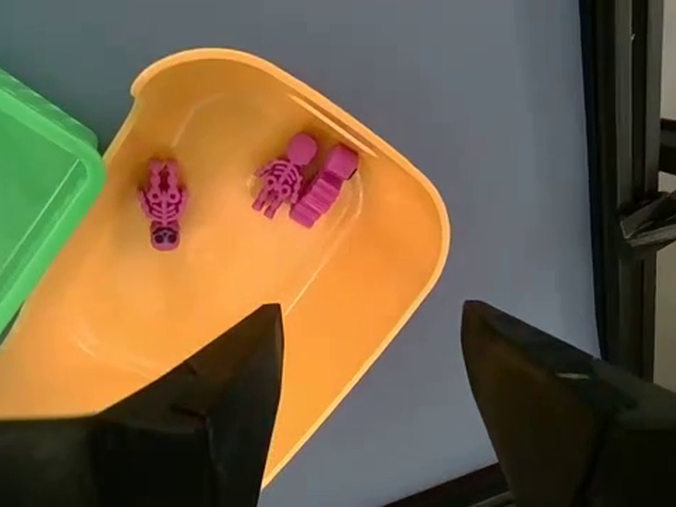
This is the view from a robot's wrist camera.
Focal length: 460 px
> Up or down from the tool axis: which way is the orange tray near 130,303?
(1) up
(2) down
(2) down
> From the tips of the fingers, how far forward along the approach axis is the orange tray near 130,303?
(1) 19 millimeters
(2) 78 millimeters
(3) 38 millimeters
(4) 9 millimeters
(2) 78 millimeters
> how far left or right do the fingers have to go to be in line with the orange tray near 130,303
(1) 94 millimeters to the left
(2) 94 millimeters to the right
(1) 94 millimeters to the left
